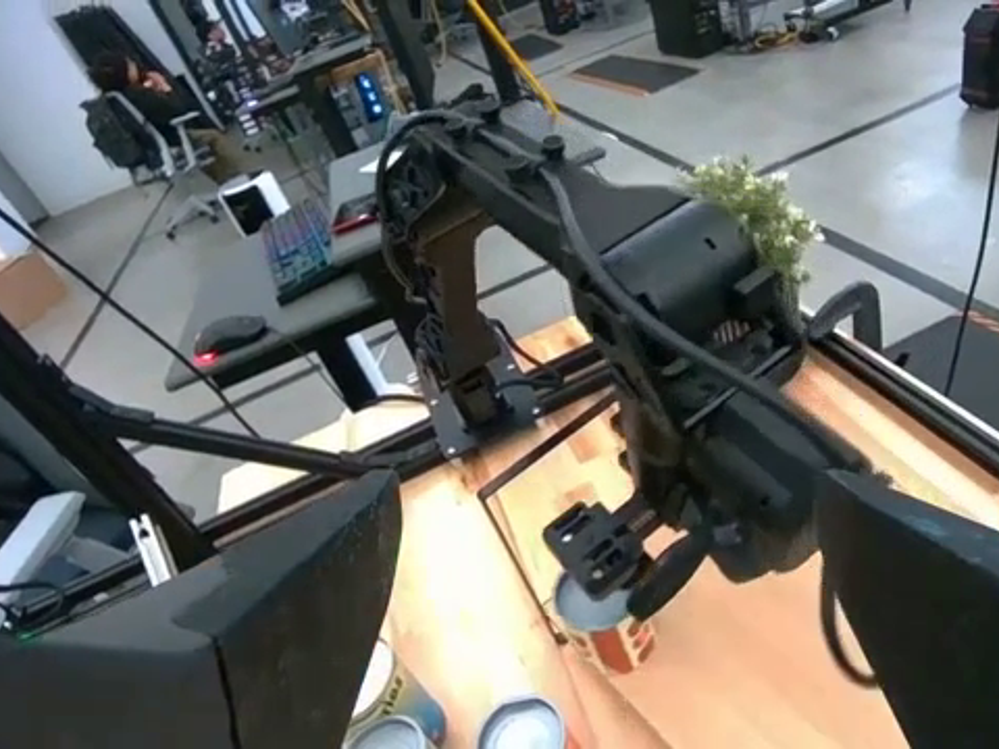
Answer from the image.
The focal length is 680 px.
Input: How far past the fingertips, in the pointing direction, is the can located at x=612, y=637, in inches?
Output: 11 in
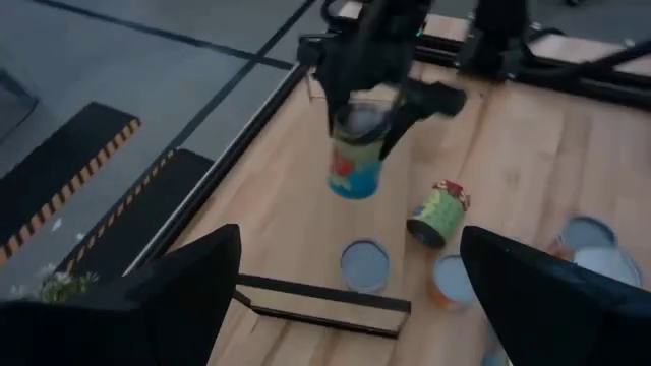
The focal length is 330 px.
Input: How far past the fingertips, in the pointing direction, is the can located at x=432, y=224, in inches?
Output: 13 in
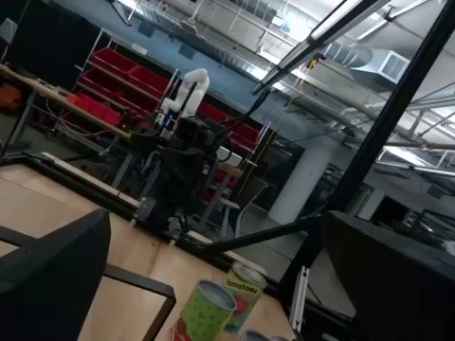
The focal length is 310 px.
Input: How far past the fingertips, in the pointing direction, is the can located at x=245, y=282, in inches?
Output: 12 in
